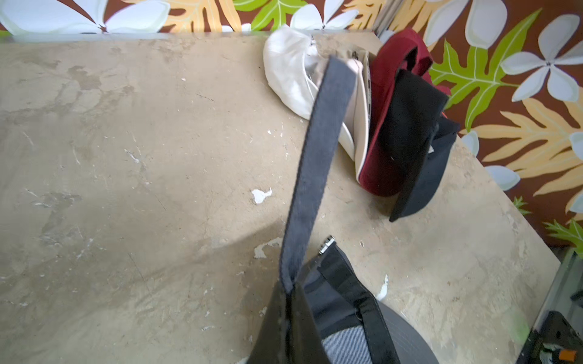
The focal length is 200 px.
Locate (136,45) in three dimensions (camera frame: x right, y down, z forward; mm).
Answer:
(-257, -210, 342)

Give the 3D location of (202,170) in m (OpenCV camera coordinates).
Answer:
(-0.122, -0.012, 0.286)

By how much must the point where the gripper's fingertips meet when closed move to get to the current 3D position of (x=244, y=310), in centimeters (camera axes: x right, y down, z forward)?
(-5.2, 9.0, 13.8)

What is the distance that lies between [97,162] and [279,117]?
0.858ft

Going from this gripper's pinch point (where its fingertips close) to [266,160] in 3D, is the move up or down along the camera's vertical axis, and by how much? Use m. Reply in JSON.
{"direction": "up", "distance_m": 0.078}

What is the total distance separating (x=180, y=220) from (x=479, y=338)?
0.460 metres

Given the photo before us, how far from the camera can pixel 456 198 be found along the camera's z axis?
1.386 ft

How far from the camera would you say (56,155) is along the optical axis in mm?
242

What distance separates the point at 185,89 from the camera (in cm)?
33.4

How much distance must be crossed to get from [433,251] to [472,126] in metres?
0.412

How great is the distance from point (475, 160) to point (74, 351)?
745 mm

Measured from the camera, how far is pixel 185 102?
12.72 inches

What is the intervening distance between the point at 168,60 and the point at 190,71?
0.131 feet

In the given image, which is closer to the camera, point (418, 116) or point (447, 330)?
point (418, 116)

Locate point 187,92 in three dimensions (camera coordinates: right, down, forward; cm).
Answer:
(-16.6, -13.2, 33.3)

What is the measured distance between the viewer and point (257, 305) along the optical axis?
0.785ft

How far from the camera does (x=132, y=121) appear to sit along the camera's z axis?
286mm

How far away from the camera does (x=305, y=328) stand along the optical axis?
2.65 inches

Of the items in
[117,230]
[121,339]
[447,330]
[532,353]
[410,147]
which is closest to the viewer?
[121,339]

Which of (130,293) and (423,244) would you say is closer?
(130,293)

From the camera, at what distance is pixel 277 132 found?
0.353m

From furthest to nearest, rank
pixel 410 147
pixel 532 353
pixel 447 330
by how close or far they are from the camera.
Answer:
pixel 532 353 > pixel 447 330 > pixel 410 147

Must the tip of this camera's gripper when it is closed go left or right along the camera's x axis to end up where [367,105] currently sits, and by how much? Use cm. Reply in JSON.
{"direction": "right", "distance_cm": 10.7}

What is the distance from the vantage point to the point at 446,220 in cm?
38.7

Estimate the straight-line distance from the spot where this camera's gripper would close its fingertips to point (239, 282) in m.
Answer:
0.172

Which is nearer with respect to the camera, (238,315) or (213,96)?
(238,315)

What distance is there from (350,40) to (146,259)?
0.650m
